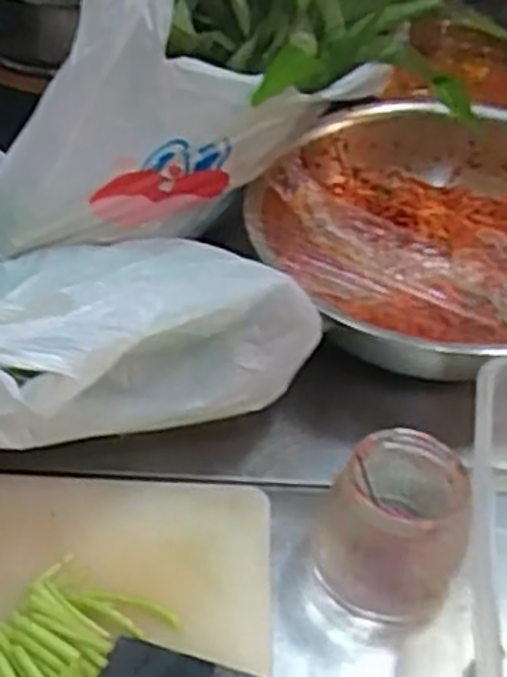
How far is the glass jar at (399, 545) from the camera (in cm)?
52.7
